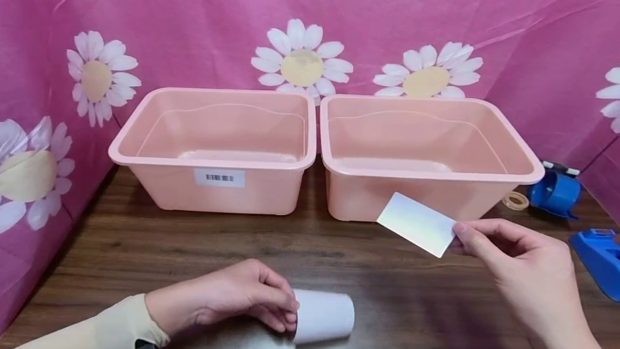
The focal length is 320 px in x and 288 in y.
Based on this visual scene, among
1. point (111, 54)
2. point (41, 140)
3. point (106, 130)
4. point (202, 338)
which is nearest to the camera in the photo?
point (41, 140)

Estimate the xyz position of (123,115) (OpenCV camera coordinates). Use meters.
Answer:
(-0.381, -0.133, 0.625)

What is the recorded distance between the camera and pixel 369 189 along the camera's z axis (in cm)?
52.1

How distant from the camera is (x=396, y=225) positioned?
15.93 inches

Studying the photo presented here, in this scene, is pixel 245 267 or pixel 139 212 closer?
pixel 245 267

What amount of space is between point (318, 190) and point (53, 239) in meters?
0.47

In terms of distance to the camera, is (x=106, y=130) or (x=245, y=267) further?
(x=106, y=130)

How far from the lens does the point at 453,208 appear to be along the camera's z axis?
54.7 centimetres

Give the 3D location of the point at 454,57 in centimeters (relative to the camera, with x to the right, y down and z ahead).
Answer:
(24.1, -21.8, 54.8)

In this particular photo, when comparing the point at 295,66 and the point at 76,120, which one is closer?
the point at 76,120

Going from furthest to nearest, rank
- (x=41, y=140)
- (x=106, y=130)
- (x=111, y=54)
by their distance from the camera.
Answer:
(x=106, y=130) → (x=111, y=54) → (x=41, y=140)

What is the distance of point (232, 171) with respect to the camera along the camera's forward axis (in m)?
0.50

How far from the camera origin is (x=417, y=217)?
0.40 metres

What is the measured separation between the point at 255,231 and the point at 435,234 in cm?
31.9

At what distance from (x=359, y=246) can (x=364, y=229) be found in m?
0.04

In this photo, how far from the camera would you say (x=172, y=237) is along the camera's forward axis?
571mm

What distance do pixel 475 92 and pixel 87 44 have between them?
68.5 centimetres

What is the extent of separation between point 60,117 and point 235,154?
355 millimetres

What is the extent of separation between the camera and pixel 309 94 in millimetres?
620

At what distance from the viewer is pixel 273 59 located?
0.56 meters

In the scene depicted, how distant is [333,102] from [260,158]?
0.728ft

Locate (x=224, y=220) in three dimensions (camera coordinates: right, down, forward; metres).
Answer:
(-0.160, 0.095, 0.606)

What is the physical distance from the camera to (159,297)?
1.218 ft
